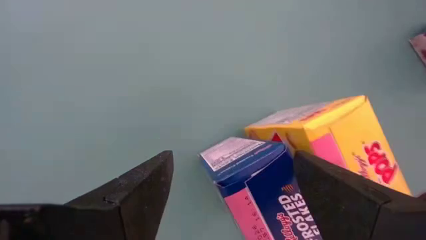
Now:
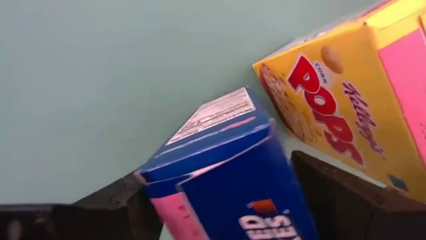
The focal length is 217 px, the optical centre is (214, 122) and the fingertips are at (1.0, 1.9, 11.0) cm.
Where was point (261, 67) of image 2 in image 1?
[250, 131]
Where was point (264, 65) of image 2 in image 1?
[252, 131]
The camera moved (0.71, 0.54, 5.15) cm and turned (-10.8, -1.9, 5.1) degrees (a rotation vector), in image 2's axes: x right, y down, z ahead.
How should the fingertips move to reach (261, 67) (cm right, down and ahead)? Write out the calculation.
Match in image 1: (250, 131)
Lens distortion: small
With the camera's turn undone = (250, 131) rotated by (10.8, 1.9, -5.1) degrees = (257, 86)
Shift in y = 86 - 67 = 19 px
Pixels from centre = 86 - 122 = -36 px
Depth = (focal length * move down - pixels from centre * move ahead) / shift = (217 * 0.54 - (-36) * 5.15) / 19 = (117.18 - (-185.4)) / 19 = 302.58 / 19 = 15.9 cm
Right of the camera = (x - centre x) * depth / focal length = (261 - 214) * 15.9 / 217 = 3.4 cm
Down from the camera = (y - centre y) * depth / focal length = (67 - 122) * 15.9 / 217 = -4.0 cm
From the fingertips = (right, down, depth) - fingertips = (3.4, -4.0, 15.9) - (1.0, 1.9, 11.0) = (2.4, -5.9, 4.9) cm
Between the fingers? no
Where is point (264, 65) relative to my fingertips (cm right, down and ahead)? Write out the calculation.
Match in image 1: (252, 131)
Lens distortion: small
With the camera's turn undone = (252, 131) rotated by (10.8, 1.9, -5.1) degrees = (259, 86)
Shift in y = 86 - 65 = 21 px
Pixels from centre = 86 - 122 = -36 px
Depth = (focal length * move down - pixels from centre * move ahead) / shift = (217 * 0.54 - (-36) * 5.15) / 21 = (117.18 - (-185.4)) / 21 = 302.58 / 21 = 14.4 cm
Right of the camera = (x - centre x) * depth / focal length = (264 - 214) * 14.4 / 217 = 3.3 cm
Down from the camera = (y - centre y) * depth / focal length = (65 - 122) * 14.4 / 217 = -3.8 cm
From the fingertips = (right, down, depth) - fingertips = (3.3, -3.8, 14.4) - (1.0, 1.9, 11.0) = (2.3, -5.7, 3.4) cm
Between the fingers? no
